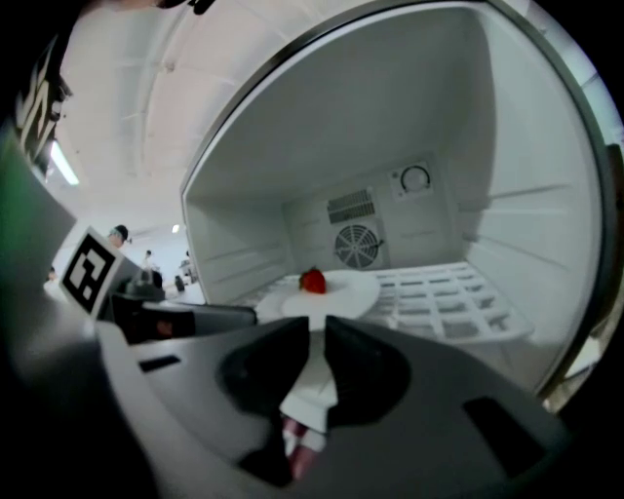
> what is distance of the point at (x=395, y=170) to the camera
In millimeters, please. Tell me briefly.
The estimated depth of the point at (x=395, y=170) from the camera is 203 mm.
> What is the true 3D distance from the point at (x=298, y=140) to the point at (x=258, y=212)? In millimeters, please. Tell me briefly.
From the point at (x=298, y=140) to the point at (x=258, y=212) it is 199 mm.
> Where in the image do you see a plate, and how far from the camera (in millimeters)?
(x=335, y=293), 181 mm
